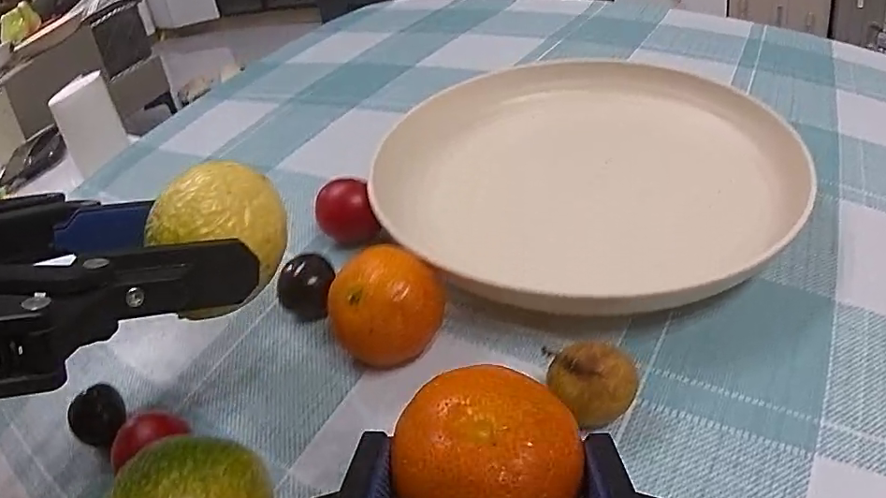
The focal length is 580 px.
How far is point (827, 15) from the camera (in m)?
1.19
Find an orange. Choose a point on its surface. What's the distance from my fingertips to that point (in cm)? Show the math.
Where the fingertips would meet: at (491, 472), depth: about 12.9 cm
Orange: at (487, 473), depth: about 9.9 cm
Ahead = object depth - fingertip depth = 9.9 - 12.9 = -3.0 cm
Right of the fingertips: about -0.1 cm
Down from the fingertips: about -0.8 cm
Straight-line distance = sqrt(ahead^2 + right^2 + down^2) = sqrt((-3.0)^2 + (-0.1)^2 + (-0.8)^2) = 3.1 cm
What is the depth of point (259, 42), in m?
2.20
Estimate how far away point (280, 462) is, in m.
0.18
